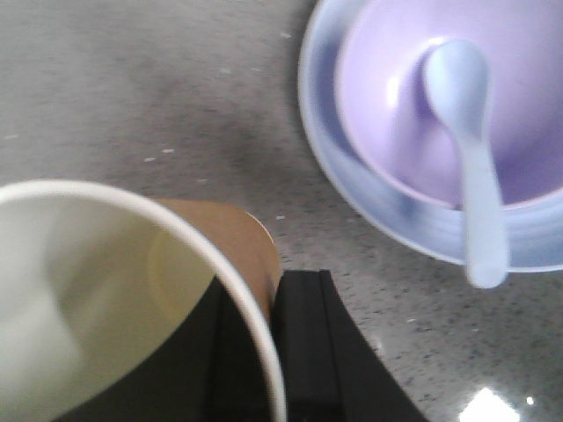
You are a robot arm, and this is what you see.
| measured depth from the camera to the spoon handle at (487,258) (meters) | 0.19 |
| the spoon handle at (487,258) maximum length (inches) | 3 |
